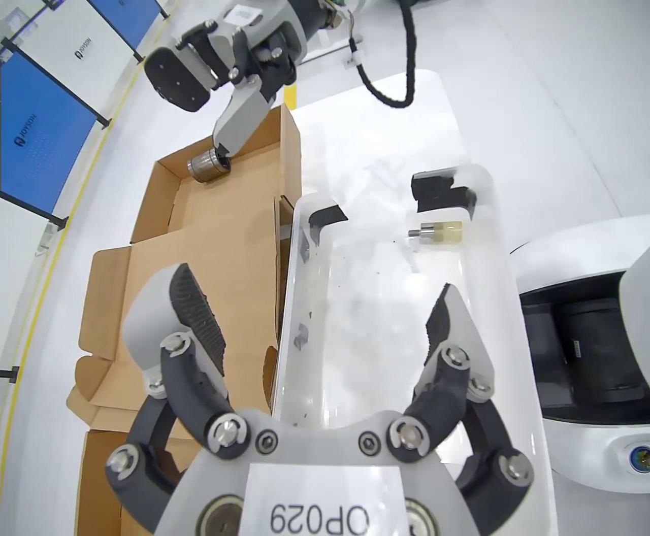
### how far between the small pin at (440, 231) and the spot at (574, 245)
Answer in a sentence.
The 3D distance between the small pin at (440, 231) and the spot at (574, 245) comes to 19.0 inches.

### please estimate depth for the spot at (77, 472)
Answer in a sentence.
Looking through the camera, the spot at (77, 472) is about 47.4 inches away.

### Could you check which is nearer to the camera, the small pin at (440, 231) or the spot at (574, 245)? Answer in a sentence.
In the depth comparison of the small pin at (440, 231) and the spot at (574, 245), the closer one is the small pin at (440, 231).

### Does the spot at (533, 334) or the spot at (97, 194) sit farther from the camera? Answer in a sentence.
Comparing the spot at (97, 194) and the spot at (533, 334), the more distant object is the spot at (97, 194).

### For this image, determine the depth of the spot at (456, 35). Answer in a sentence.
The camera's distance to the spot at (456, 35) comes out to 53.3 inches.

